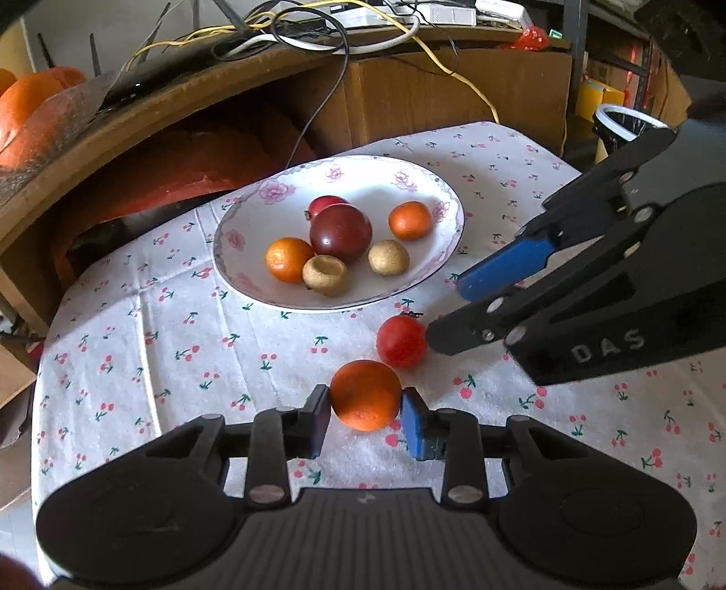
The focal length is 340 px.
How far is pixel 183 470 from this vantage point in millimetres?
62

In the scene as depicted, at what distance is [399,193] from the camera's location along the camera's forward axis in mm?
272

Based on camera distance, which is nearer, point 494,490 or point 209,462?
point 209,462

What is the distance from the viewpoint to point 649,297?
0.053 metres

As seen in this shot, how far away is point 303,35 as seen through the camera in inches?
9.52

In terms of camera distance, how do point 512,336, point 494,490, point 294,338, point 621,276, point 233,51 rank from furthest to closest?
point 233,51 > point 294,338 > point 494,490 > point 512,336 > point 621,276

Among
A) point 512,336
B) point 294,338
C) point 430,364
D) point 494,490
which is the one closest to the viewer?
point 512,336

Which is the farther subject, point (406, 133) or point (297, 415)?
point (406, 133)

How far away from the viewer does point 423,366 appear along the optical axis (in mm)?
187

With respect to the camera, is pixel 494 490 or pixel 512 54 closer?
pixel 494 490

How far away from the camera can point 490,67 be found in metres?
0.334

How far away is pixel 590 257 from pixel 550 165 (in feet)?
0.968

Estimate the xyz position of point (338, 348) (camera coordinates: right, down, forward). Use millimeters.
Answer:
(-15, 20, 201)

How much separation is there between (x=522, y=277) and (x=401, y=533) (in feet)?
0.438

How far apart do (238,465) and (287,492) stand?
113mm

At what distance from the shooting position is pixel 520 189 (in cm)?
28.1

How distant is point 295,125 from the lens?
443 mm

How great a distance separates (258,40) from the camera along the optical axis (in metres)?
0.237

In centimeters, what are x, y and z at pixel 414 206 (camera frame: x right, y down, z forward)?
(3.5, -7.6, 22.8)

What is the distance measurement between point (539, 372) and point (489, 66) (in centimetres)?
43.6

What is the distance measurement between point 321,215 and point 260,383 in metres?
0.112

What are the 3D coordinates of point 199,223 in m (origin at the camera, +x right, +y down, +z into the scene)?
(-0.157, -0.087, 0.288)

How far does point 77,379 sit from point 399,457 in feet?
0.808
